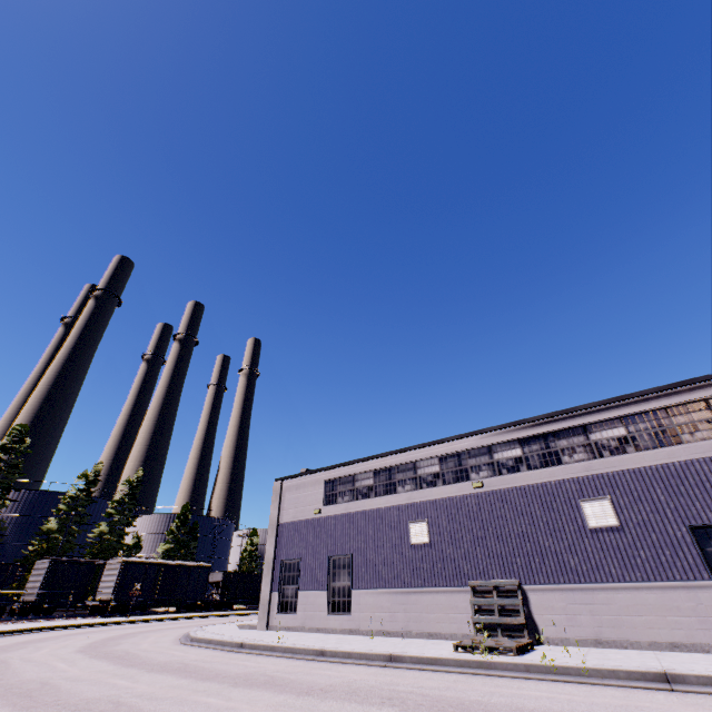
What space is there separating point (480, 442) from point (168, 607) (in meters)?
51.2

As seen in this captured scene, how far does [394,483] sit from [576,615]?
8.76 m

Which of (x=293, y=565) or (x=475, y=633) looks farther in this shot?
(x=293, y=565)

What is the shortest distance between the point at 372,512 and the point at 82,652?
1291cm

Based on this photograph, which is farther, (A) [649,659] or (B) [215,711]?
(A) [649,659]

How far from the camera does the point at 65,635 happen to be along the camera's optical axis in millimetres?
20859

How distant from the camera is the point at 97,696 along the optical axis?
7.71 metres

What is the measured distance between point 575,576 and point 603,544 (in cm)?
150

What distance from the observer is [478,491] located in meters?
15.8

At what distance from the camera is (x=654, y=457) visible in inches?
502

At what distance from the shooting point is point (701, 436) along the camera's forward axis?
12.4 meters

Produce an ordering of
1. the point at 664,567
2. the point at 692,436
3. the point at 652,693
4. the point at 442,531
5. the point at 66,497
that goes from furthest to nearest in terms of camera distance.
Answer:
the point at 66,497, the point at 442,531, the point at 692,436, the point at 664,567, the point at 652,693

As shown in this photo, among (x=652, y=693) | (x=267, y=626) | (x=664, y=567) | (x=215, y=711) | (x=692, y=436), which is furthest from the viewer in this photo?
(x=267, y=626)

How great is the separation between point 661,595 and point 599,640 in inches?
95.5

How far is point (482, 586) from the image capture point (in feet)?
46.0

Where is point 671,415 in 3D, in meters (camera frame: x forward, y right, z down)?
(13.12, 11.63, 2.19)

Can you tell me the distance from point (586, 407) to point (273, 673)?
1435cm

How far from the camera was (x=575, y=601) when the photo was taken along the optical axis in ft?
40.3

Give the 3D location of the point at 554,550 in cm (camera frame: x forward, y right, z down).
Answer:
(1326, 740, 723)

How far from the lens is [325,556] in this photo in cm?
1883

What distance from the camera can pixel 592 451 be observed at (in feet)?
46.2

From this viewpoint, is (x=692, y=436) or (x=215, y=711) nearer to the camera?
(x=215, y=711)

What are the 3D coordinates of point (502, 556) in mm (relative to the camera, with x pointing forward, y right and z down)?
(14141, 5811, 7976)
